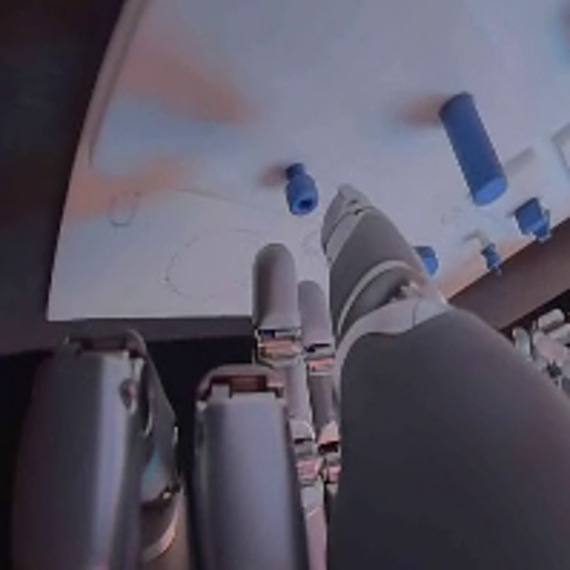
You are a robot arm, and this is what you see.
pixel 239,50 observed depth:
4.9 in
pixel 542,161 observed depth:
8.6 in
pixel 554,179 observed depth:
9.5 in
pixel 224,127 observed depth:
5.8 in
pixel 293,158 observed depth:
6.8 in
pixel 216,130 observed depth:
5.8 in
